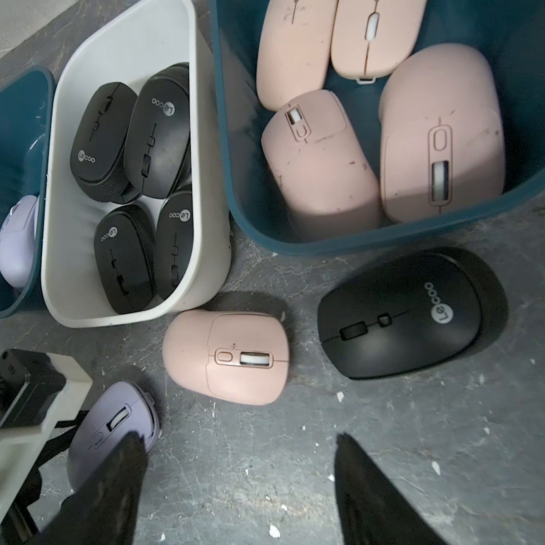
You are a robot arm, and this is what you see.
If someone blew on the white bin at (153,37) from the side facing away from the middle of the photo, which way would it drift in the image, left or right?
right
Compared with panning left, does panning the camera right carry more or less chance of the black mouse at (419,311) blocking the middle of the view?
more
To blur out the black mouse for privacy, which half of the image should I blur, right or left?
right
